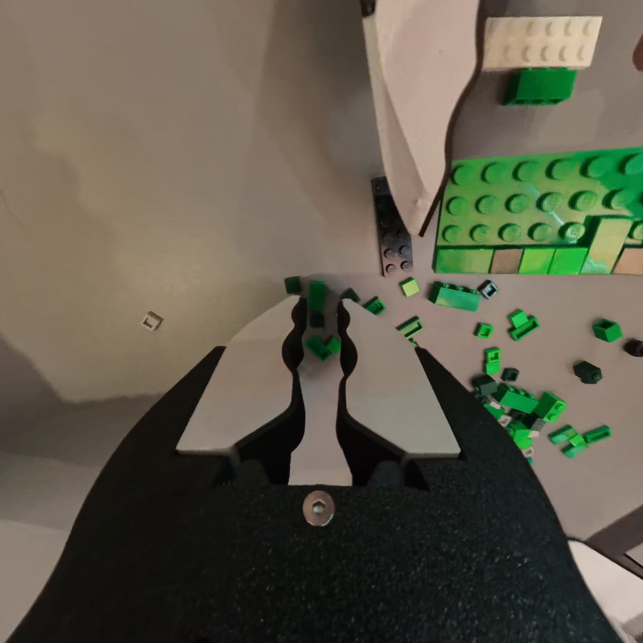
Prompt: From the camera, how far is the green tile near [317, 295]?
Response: ~0.148 metres.

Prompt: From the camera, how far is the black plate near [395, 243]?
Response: ~0.139 metres.

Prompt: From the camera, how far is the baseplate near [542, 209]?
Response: ~0.076 metres.

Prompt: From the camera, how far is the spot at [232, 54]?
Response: ~0.113 metres.

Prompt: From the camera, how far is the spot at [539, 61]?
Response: ~0.115 metres.

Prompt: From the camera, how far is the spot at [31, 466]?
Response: ~0.182 metres.

